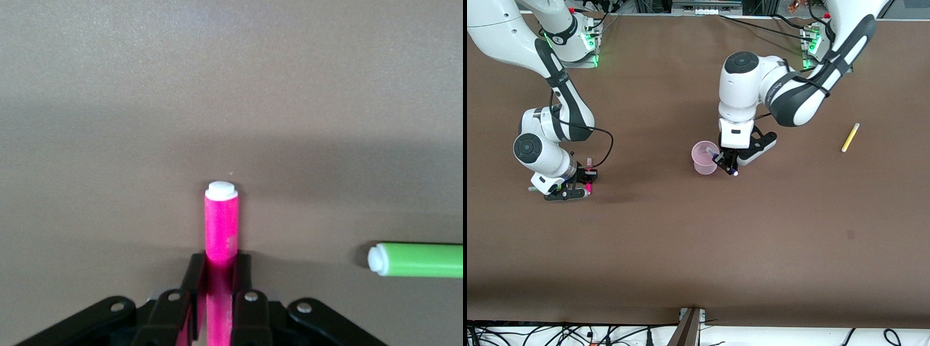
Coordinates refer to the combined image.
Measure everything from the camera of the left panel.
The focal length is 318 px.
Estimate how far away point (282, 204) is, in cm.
15.4
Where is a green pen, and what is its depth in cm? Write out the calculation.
Position in the image: (438, 260)
Opposite edges: (435, 278), (436, 244)
Apparent size = sqrt((436 - 435)^2 + (278 - 244)^2) = 34 px
True size ≈ 1.5 cm
Distance from the camera = focal length * true size / apparent size = 318 * 1.5 / 34 = 14.0 cm
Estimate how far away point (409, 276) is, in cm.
14.8
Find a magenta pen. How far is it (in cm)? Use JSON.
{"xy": [221, 220], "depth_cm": 14.4}
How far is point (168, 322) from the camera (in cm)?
10.3
